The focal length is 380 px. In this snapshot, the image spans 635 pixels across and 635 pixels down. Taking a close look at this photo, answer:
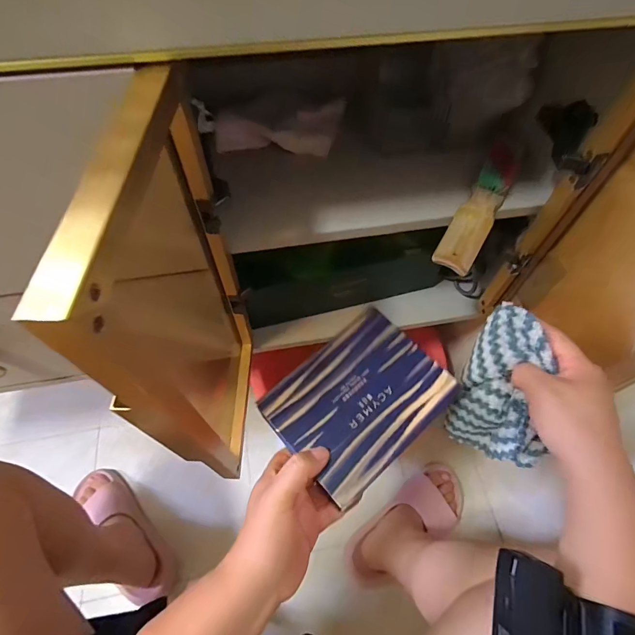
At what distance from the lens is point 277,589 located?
0.27 metres

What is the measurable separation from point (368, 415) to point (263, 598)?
5.94 inches

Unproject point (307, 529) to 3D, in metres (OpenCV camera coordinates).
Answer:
(-0.008, 0.181, 0.325)

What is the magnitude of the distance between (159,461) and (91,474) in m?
0.12

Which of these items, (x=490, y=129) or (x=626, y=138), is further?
(x=490, y=129)

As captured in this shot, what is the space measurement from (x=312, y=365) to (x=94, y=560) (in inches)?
17.05

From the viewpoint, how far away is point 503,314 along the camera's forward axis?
1.121ft

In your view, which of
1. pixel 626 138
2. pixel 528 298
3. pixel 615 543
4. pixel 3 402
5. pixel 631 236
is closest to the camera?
pixel 615 543

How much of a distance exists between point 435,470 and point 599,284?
0.47 m

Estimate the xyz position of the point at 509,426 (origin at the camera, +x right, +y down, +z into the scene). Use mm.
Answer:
(167, 95, 331)

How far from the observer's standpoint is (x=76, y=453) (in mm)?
773

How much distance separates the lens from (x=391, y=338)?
36.3cm

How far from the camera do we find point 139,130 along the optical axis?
7.58 inches

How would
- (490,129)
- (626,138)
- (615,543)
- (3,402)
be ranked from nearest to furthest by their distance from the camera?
(615,543) → (626,138) → (490,129) → (3,402)

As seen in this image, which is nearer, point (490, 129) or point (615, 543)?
point (615, 543)

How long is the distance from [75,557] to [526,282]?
2.255 feet

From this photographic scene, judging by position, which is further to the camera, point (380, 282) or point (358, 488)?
point (380, 282)

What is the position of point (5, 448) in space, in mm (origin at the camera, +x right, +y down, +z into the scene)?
(-643, 270, 783)

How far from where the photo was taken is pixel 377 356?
355 mm

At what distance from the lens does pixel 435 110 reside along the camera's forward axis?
17.50 inches

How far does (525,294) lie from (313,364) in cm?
36.5

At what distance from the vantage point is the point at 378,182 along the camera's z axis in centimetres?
47.7

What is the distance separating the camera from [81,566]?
485 mm
